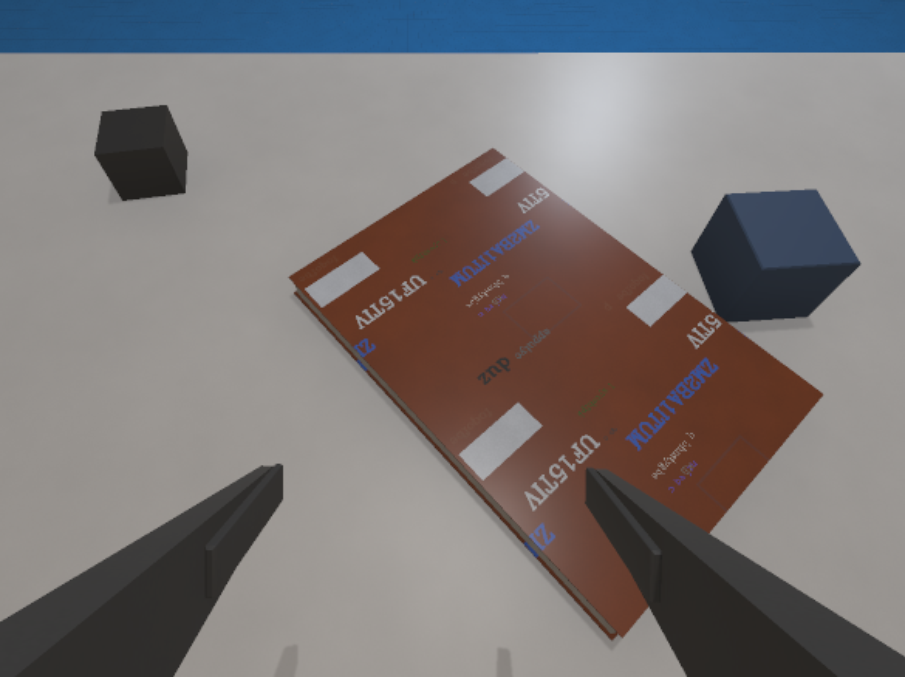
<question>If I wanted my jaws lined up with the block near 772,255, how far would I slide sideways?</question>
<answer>right by 17 cm</answer>
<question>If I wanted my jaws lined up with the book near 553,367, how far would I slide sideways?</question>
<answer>right by 6 cm</answer>
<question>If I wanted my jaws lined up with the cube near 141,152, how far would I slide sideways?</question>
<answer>left by 17 cm</answer>
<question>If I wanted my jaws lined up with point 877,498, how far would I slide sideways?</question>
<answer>right by 21 cm</answer>
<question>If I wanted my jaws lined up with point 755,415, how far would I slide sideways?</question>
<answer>right by 15 cm</answer>
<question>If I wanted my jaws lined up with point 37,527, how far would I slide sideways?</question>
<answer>left by 18 cm</answer>
